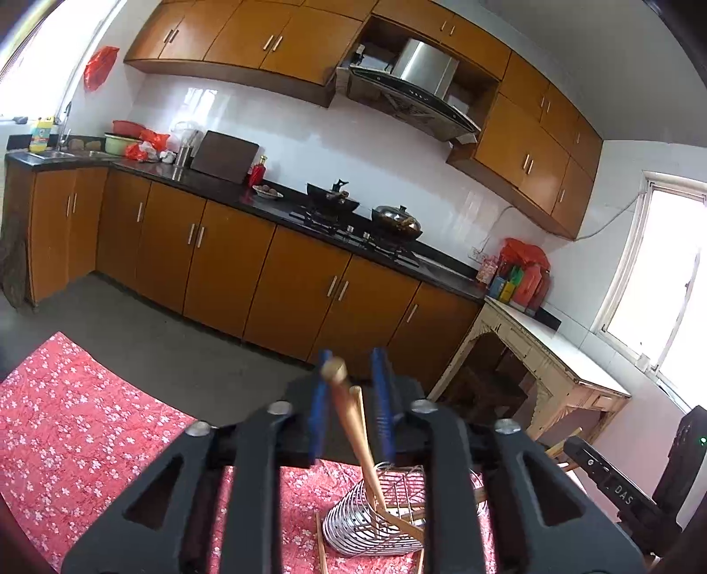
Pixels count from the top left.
Operator: How far does point (468,269) lie from the point of view of this shot? Round it. Reply in plain English.
Robot: About 1.9 meters from the camera.
Operator: Please report the distance between the lens and point (369,393). Round it. Reply in plain English.
Robot: It's about 1.5 meters away.
Operator: How far does point (427,300) lie from the point of view of this shot? Round it. Reply in plain English.
Robot: It's 1.4 meters away.
Operator: Distance between point (416,378) and point (468,269) please
Round it. Reply in plain English.
Robot: roughly 0.9 meters
Operator: Along the viewing direction, how far away is point (416,378)? Round it. Reply in plain English.
Robot: Close to 1.6 meters.
Operator: Tell me how far into the scene point (237,100) sits, measured from the camera. Round it. Reply in plain English.
Robot: I'd estimate 1.4 meters.
Operator: How far into the scene is point (439,213), counting from the camera? Round it. Reply in plain English.
Robot: 1.8 meters.
Operator: Quick one: depth of point (325,222)? Round it. Reply in plain English.
Robot: 1.4 meters, roughly.
